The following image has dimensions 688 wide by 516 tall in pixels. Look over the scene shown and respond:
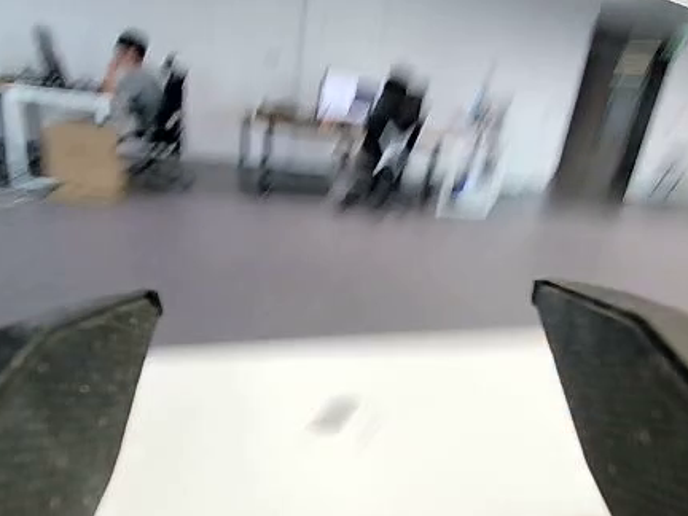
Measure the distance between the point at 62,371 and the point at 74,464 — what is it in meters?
0.013

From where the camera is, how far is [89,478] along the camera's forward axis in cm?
6.8

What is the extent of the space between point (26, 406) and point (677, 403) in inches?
3.09

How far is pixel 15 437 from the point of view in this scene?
52 mm

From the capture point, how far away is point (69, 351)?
2.53 inches

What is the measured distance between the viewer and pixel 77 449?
0.064m

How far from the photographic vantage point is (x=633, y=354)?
0.226 feet

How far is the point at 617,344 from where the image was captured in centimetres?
7.2

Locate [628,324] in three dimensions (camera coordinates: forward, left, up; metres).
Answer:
(0.070, -0.040, -0.009)

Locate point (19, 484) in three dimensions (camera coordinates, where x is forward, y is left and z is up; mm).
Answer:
(52, 37, -26)

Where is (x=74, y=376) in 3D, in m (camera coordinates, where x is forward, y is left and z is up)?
(0.065, 0.038, -0.017)

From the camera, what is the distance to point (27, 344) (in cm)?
5.8

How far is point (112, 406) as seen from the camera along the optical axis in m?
0.077

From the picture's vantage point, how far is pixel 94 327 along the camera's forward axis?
0.233ft
